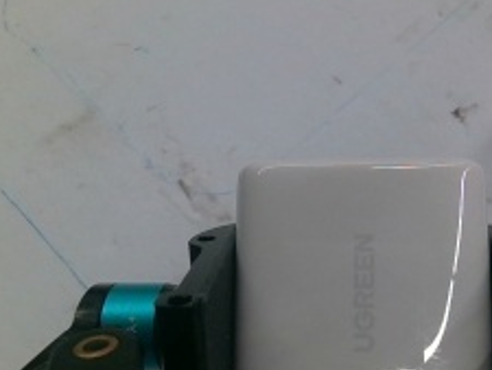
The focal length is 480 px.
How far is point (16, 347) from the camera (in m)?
0.186
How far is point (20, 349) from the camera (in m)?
0.185
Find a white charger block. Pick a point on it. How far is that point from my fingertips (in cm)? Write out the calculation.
Where the fingertips would meet: at (355, 287), depth ≈ 11.4 cm
White charger block: at (364, 316), depth ≈ 9.3 cm
Ahead = object depth - fingertip depth = 9.3 - 11.4 = -2.1 cm
Right of the fingertips ≈ 0.0 cm
Down from the fingertips ≈ 0.4 cm
Total distance = sqrt(ahead^2 + right^2 + down^2) = sqrt((-2.1)^2 + 0.0^2 + 0.4^2) = 2.1 cm
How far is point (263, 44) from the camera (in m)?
0.229
